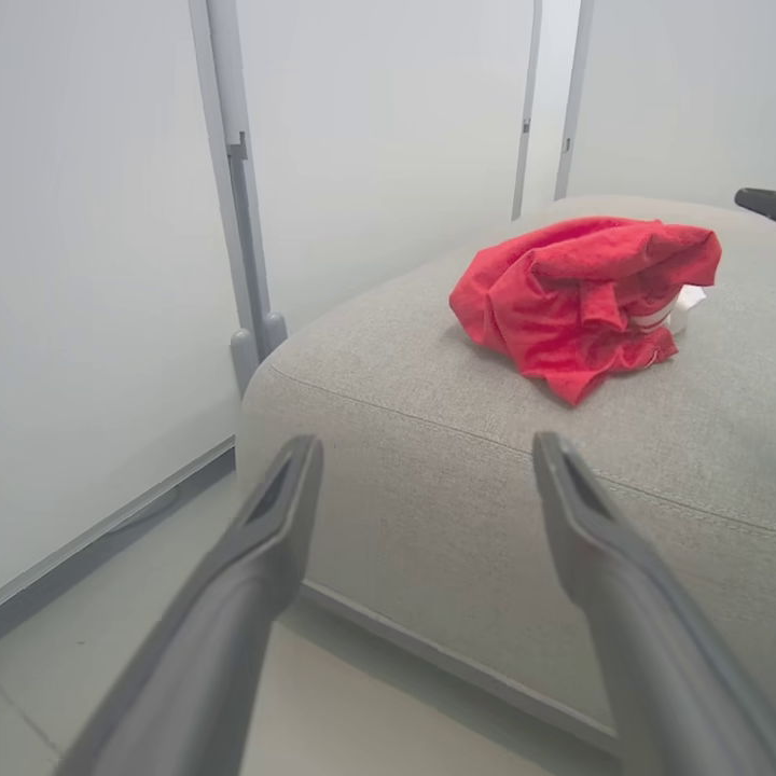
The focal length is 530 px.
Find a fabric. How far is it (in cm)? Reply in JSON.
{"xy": [722, 440], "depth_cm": 36.8}
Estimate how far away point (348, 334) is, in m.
0.512
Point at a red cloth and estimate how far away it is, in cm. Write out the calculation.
Position in the image: (550, 292)
Endpoints: (488, 348), (713, 234)
Span in the image = √((713 − 488)² + (348 − 234)²) = 252 px
Actual span ≈ 18.6 cm
Distance = focal length × actual span ÷ span in the image = 530 × 18.6 ÷ 252 = 39.1 cm
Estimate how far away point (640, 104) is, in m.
1.324
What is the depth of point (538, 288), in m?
0.397
